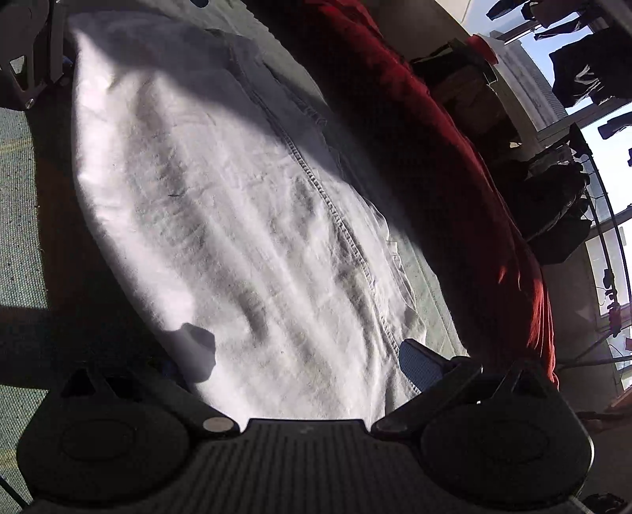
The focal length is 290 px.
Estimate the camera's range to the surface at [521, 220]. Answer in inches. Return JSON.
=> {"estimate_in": 39.1}
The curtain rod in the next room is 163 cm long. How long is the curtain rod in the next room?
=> 163 cm
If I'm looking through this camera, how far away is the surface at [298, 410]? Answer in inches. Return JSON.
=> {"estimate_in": 6.4}
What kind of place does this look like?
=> It looks like a room in a home, with clothes hanging near a bright window.
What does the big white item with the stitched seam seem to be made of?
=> Woven fabric
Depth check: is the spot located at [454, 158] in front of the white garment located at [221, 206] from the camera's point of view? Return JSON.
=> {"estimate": false}
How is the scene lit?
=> Bright sunlight with strong, dark shadows
